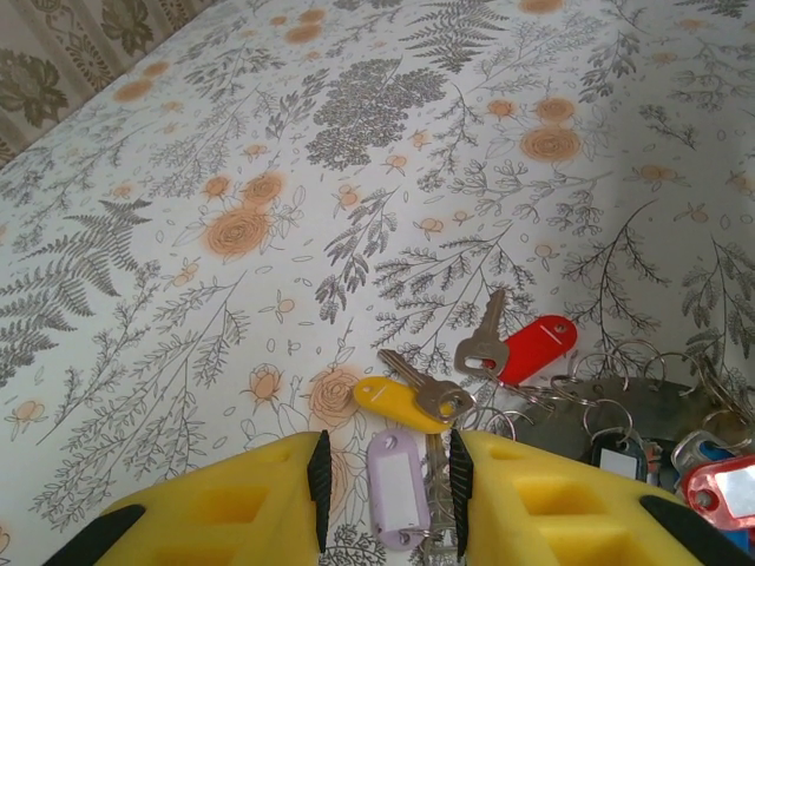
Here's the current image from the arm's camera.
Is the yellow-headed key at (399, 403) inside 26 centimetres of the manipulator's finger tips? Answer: yes
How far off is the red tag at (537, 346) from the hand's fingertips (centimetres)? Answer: 14.4
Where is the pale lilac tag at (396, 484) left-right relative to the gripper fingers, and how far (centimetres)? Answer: 0.4 right
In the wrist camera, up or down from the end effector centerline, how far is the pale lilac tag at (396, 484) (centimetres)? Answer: 9.0 down
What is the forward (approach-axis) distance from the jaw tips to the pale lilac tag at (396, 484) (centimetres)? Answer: 6.9
